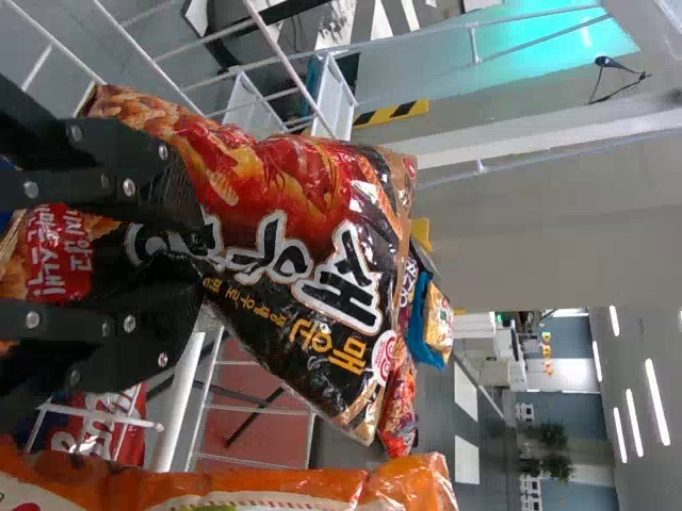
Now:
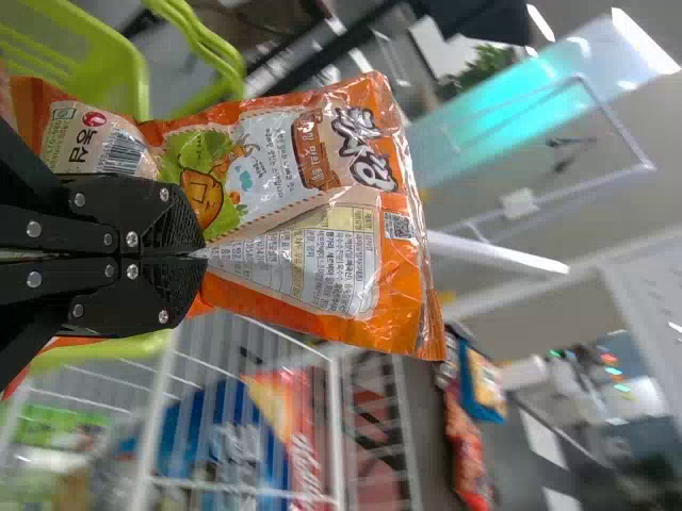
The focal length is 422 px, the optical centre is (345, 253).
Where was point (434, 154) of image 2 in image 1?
[449, 63]
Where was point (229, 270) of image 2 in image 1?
moved
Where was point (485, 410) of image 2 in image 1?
[429, 351]
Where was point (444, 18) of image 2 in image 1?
out of view
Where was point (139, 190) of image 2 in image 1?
on the gripper
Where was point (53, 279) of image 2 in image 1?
on the gripper
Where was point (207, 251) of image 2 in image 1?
moved
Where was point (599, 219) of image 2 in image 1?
[615, 175]
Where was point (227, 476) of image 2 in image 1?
out of view
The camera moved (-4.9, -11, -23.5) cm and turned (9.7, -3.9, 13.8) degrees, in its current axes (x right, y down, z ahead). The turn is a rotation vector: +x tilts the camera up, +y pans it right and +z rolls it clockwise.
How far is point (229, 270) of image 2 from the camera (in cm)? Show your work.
Same point in image 1: it moved, so can't triangulate
Depth ≈ 17.1 cm
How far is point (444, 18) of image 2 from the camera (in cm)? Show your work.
Same point in image 1: out of view, so can't triangulate
Depth ≈ 160.7 cm
